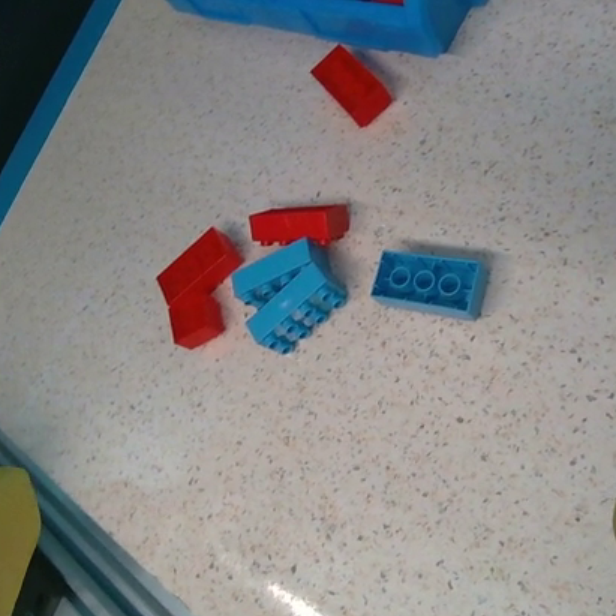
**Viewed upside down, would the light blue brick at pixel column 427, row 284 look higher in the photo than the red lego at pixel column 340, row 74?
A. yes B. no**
A.

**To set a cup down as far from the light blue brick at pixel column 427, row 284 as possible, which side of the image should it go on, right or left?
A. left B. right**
A.

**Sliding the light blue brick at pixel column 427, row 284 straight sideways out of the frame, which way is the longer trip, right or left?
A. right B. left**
B.

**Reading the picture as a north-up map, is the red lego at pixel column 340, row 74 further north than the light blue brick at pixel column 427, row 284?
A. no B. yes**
B.

